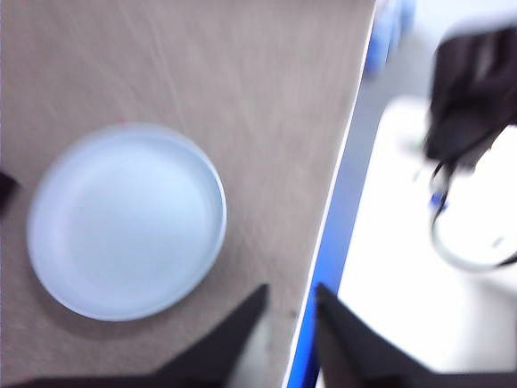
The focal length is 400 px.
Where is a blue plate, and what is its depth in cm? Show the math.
Position in the image: (126, 234)
Opposite edges: (53, 297), (200, 150)
Size in the image = sqrt((200 - 53)**2 + (297 - 150)**2) = 208 px
Physical size ~ 20.2 cm
Depth = focal length * physical size / size in the image = 400 * 20.2 / 208 = 38.8 cm
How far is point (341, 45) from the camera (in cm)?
49.9
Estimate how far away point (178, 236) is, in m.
0.425
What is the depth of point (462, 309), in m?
0.399
